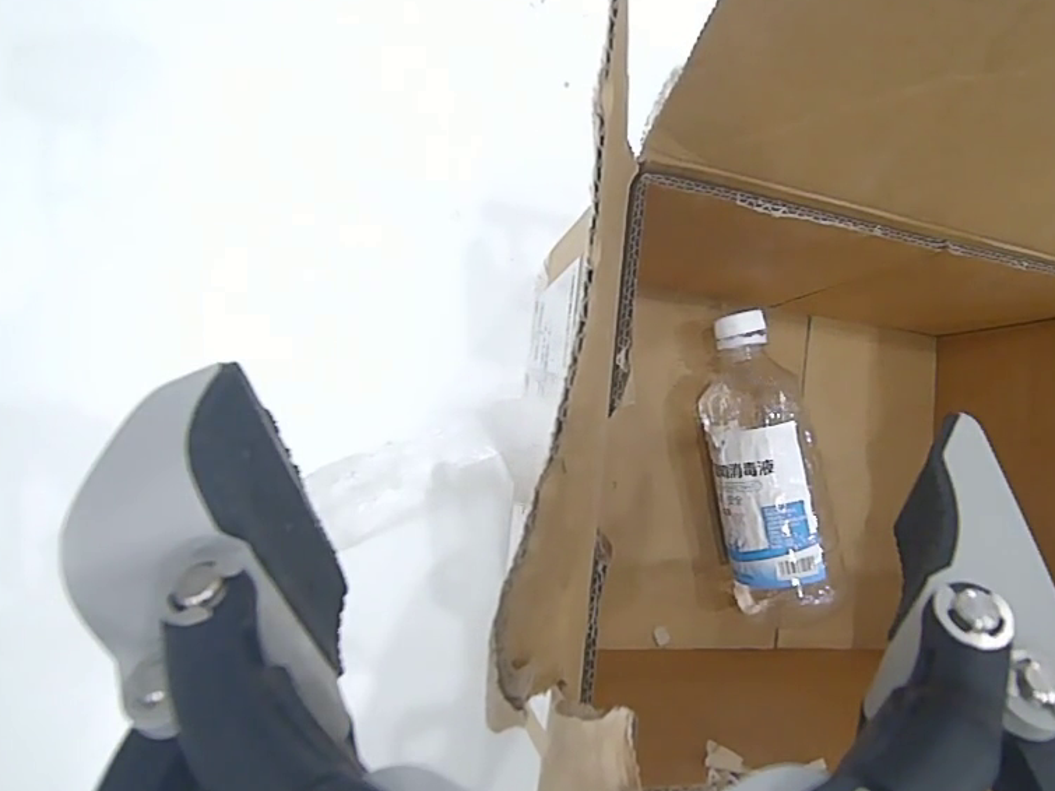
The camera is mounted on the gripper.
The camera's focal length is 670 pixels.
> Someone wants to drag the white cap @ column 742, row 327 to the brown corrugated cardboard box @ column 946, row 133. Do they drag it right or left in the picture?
right
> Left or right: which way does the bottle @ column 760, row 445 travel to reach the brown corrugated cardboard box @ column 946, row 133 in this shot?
right
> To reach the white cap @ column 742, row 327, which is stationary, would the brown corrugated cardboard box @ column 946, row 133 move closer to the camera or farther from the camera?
farther
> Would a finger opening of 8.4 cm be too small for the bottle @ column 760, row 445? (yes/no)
No
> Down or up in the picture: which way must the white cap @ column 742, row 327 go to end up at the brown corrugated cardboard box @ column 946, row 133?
up
